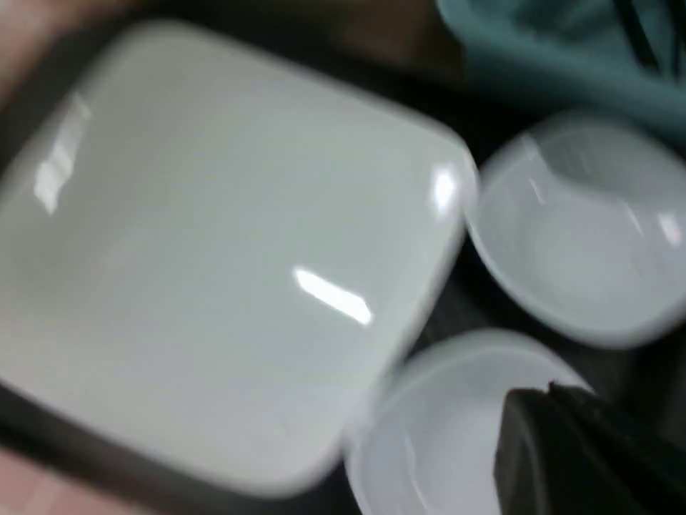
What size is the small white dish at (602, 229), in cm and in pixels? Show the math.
Actual size ≈ 13.7 cm
Opposite edges: (511, 142), (685, 316)
Apparent size = √((685 − 511)² + (316 − 142)²) = 246 px
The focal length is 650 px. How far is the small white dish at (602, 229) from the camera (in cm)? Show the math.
Distance from the camera = focal length × actual size / apparent size = 650 × 13.7 / 246 = 36.2 cm
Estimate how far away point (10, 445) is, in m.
0.346
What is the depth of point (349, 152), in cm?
39.6
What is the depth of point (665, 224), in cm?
37.4
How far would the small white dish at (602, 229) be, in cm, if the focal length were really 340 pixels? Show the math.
Distance from the camera = focal length × actual size / apparent size = 340 × 13.7 / 246 = 18.9 cm
